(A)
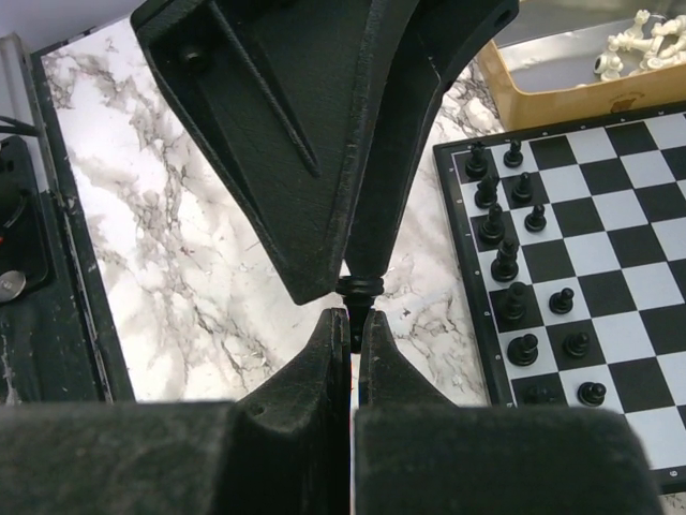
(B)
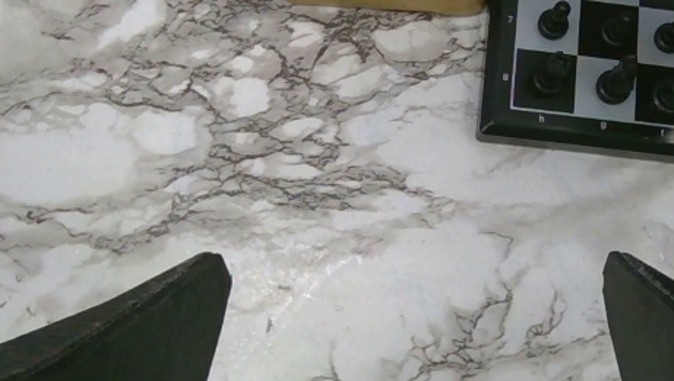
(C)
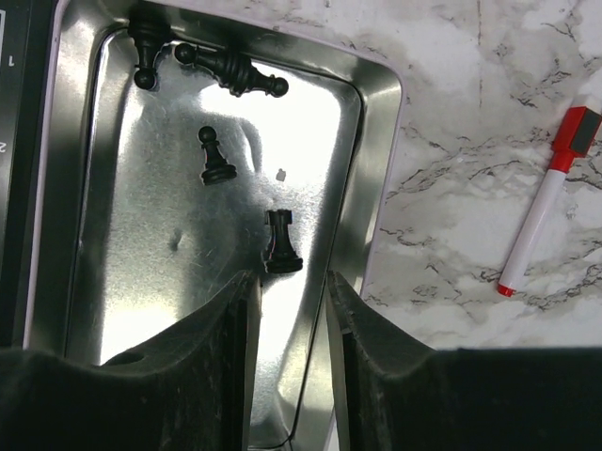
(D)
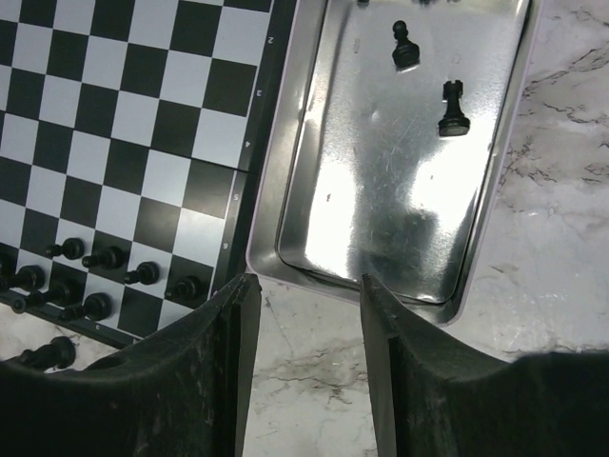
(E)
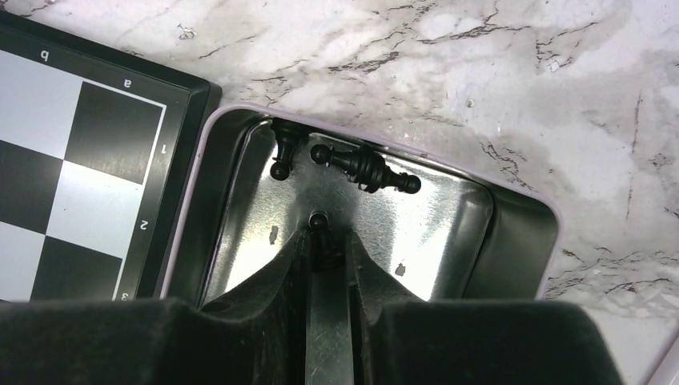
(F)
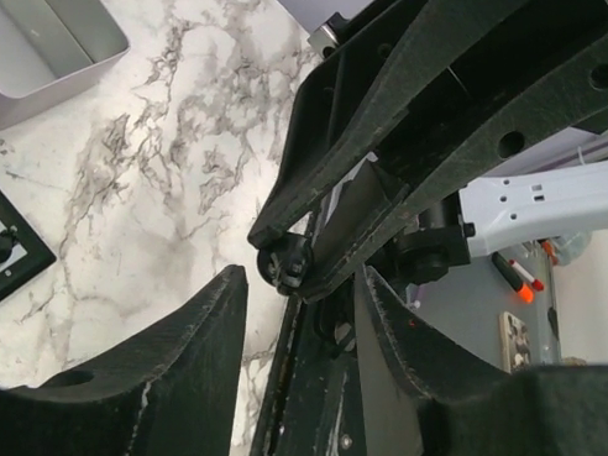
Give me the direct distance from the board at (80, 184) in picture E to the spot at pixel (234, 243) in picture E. 0.064 meters
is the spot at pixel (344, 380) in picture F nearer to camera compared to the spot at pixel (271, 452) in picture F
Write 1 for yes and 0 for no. 0
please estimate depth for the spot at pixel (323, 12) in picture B 0.345 meters
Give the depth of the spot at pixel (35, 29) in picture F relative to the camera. 0.399 meters
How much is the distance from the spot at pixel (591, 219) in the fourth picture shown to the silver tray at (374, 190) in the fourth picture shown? 0.120 meters
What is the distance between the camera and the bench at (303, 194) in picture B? 0.329 meters
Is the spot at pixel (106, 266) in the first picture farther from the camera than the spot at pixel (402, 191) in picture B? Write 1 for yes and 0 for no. 1
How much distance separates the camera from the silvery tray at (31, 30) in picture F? 0.397 meters
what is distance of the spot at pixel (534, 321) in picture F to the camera 0.891 meters
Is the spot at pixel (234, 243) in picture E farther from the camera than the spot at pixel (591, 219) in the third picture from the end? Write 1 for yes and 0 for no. 0
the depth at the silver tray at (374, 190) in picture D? 0.249 meters
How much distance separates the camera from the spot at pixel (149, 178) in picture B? 0.338 meters
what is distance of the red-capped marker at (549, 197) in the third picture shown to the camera 0.211 meters
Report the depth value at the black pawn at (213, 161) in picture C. 0.174 meters
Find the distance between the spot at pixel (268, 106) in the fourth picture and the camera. 0.254 meters
